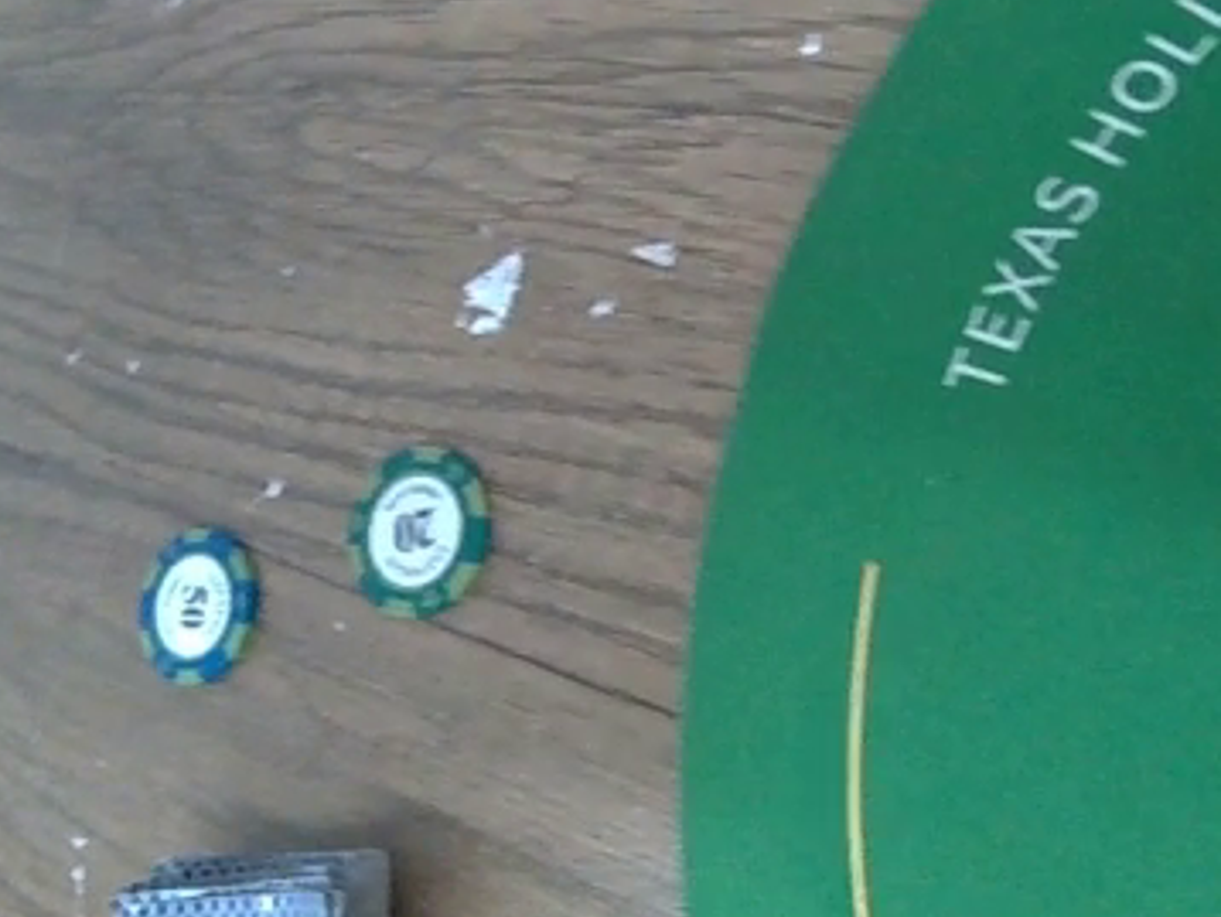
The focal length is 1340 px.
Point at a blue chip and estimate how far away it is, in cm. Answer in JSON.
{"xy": [199, 598], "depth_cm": 33.6}
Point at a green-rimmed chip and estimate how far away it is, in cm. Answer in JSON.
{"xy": [417, 536], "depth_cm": 30.5}
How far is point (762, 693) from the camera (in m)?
0.26
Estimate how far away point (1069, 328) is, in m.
0.24
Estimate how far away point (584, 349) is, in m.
0.29
